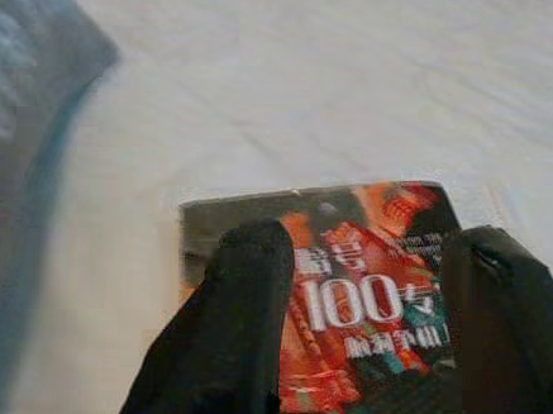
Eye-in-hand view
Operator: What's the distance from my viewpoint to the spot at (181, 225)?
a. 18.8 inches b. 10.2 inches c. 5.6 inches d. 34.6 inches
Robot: b
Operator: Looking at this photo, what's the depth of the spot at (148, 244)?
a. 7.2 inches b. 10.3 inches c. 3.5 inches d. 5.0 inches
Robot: b
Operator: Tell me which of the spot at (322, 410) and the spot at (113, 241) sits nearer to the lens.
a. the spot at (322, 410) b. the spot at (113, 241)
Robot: a
